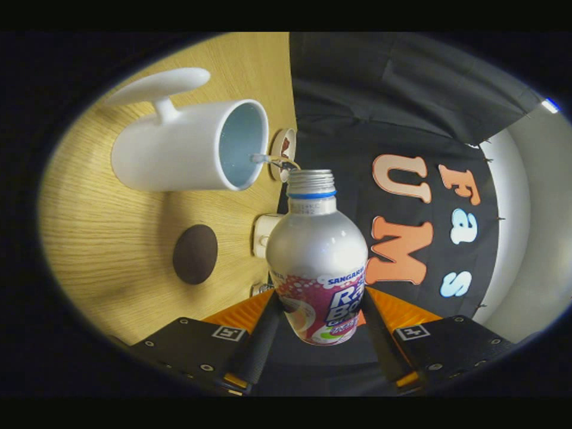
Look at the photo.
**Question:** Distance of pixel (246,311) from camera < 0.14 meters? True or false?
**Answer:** True.

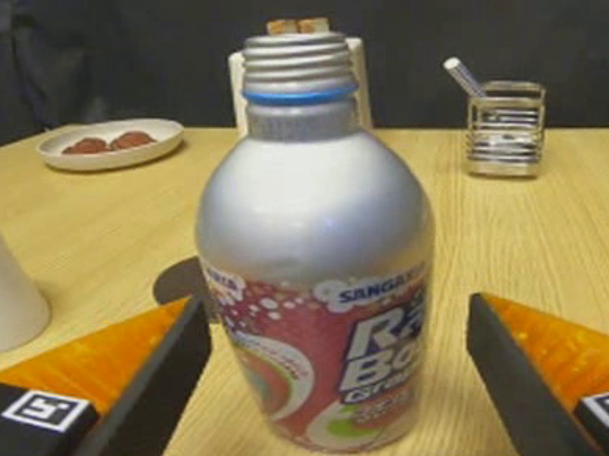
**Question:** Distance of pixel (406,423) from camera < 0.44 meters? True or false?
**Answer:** True.

